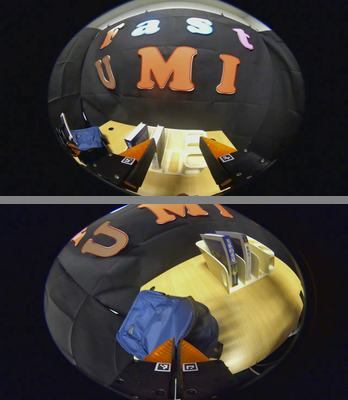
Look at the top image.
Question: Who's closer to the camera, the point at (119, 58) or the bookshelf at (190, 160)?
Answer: bookshelf at (190, 160)

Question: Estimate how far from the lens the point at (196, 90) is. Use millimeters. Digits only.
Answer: 507

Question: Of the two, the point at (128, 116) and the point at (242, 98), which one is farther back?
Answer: point at (128, 116)

